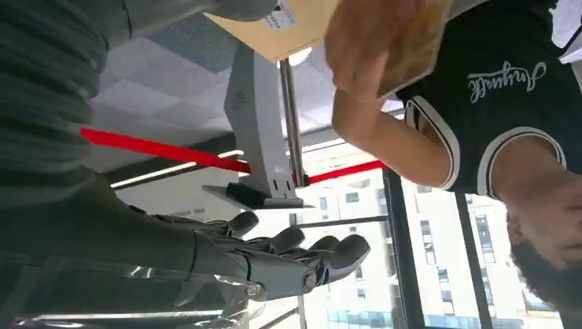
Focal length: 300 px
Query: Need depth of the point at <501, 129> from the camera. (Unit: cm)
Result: 64.4 centimetres
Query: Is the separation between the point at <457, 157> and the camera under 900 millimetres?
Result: Yep
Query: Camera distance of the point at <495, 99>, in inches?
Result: 25.8 inches
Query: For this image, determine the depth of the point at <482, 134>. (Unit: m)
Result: 0.653 metres
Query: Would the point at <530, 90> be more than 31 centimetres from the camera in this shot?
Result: Yep
